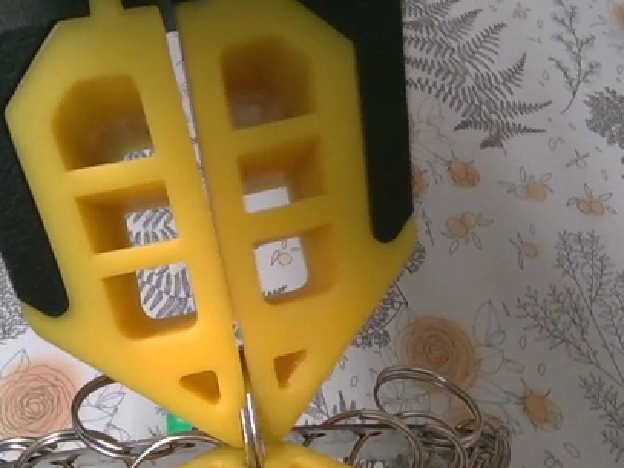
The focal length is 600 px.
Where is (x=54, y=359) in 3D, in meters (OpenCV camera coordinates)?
(-0.120, 0.059, 0.267)

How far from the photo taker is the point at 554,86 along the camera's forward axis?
423 mm

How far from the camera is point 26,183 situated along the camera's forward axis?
0.225ft

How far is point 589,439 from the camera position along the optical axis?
302 mm

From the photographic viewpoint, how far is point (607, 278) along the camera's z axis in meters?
0.352

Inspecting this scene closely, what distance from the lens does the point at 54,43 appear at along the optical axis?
0.065 metres

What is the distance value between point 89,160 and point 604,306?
327 millimetres

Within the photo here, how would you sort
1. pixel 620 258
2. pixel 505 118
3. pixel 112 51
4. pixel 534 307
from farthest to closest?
1. pixel 505 118
2. pixel 620 258
3. pixel 534 307
4. pixel 112 51

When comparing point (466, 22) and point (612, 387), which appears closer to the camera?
point (612, 387)

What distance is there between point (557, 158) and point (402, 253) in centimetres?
34.1

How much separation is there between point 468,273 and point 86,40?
0.294 m

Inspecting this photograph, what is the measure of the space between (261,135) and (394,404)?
24.1 cm

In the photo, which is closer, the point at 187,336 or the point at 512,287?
the point at 187,336

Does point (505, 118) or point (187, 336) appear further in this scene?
point (505, 118)

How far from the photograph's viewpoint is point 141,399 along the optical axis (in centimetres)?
26.7

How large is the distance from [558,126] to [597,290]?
4.57 inches

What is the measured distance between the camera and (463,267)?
337mm

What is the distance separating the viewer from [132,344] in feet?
0.255

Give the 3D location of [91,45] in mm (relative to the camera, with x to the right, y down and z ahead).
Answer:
(-25, -21, 66)

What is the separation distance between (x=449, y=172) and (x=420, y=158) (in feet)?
0.062

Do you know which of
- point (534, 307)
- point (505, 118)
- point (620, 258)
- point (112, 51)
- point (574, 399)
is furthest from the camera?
point (505, 118)

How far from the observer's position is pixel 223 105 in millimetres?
71

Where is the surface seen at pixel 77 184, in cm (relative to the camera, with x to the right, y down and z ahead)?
(-2.8, -0.6, 7.0)
